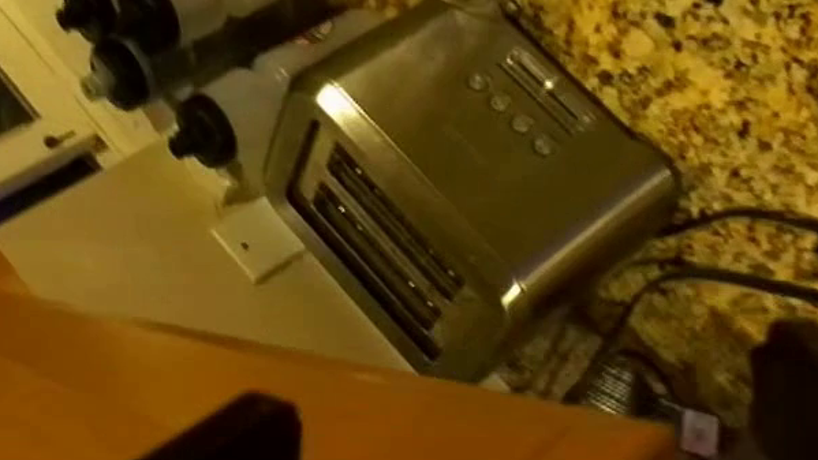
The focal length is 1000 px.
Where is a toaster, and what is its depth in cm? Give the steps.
Position in the image: (463, 186)
Edge pixels: (345, 46), (567, 293)
Apparent size = √((567 − 345)² + (293 − 46)²) = 332 px
True size ≈ 24.3 cm
Distance from the camera = focal length × true size / apparent size = 1000 × 24.3 / 332 = 73.2 cm
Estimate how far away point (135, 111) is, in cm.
96.0
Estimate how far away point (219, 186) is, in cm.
92.0
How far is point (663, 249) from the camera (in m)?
0.819
